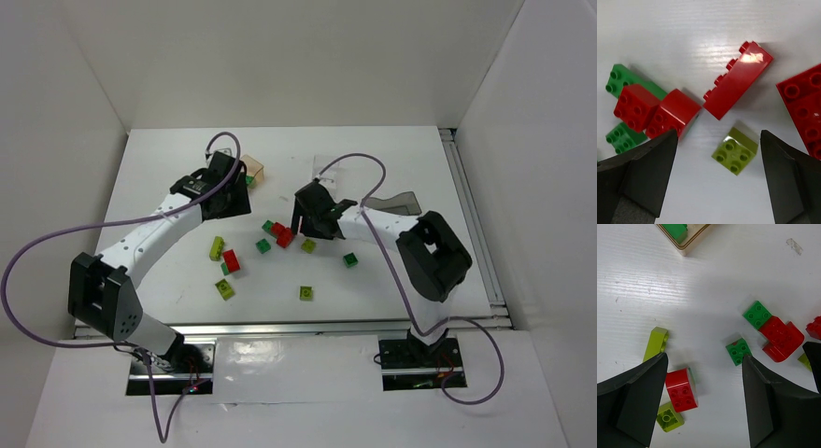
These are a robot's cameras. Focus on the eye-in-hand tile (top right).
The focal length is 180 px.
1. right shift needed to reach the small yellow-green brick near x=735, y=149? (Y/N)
Y.
